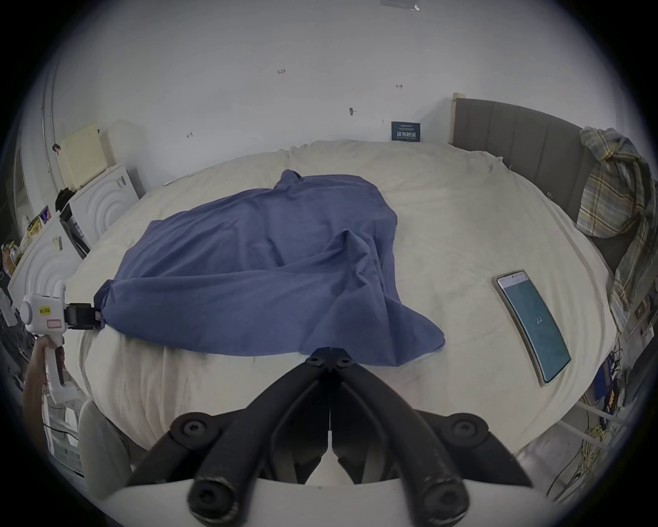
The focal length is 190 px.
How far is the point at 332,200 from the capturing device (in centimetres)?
33.1

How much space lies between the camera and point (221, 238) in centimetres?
30.5

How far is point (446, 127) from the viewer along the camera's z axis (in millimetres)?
834

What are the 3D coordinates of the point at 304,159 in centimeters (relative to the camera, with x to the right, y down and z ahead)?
(-8.6, -37.1, 62.7)

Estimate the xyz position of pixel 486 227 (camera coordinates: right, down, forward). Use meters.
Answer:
(0.286, -0.066, 0.275)

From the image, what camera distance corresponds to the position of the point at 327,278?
0.211 metres

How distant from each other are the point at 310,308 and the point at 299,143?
1056 mm

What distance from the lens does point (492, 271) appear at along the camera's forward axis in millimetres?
215

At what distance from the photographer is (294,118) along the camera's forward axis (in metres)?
0.850

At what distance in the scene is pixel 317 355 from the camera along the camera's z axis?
0.318 feet

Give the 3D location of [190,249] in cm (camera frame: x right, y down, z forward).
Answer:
(-25.2, -2.5, 29.5)

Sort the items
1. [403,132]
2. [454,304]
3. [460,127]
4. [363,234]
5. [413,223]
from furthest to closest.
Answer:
1. [403,132]
2. [460,127]
3. [413,223]
4. [363,234]
5. [454,304]

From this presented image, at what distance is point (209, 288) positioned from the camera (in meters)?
0.203

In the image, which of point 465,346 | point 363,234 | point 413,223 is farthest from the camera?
point 413,223

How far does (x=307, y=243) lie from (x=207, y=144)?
1.178m

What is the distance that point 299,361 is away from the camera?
0.548 feet

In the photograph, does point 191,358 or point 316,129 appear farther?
point 316,129

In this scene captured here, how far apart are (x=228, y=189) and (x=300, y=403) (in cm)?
60.0

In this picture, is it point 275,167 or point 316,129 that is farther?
point 316,129

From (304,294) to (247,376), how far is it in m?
0.104

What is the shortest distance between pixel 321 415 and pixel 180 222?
1.676 ft

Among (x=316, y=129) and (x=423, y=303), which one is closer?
(x=423, y=303)

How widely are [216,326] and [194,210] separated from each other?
14.98 inches
